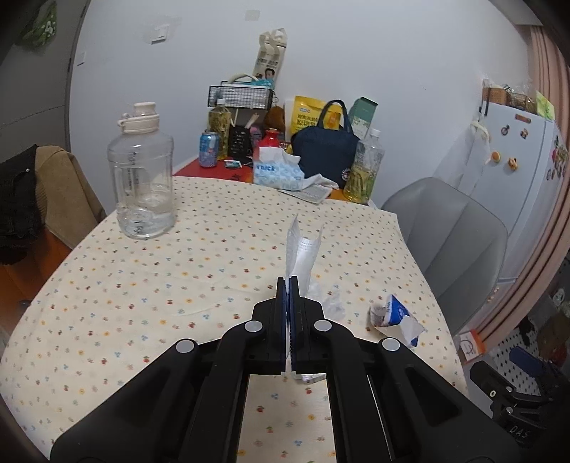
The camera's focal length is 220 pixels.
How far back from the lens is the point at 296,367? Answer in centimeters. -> about 7 cm
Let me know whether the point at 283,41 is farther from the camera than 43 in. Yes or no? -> no
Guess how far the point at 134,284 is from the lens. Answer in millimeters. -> about 248 mm
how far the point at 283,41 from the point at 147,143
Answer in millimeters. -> about 829 mm
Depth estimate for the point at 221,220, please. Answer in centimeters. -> about 43 cm
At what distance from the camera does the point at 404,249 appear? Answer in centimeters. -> about 47 cm
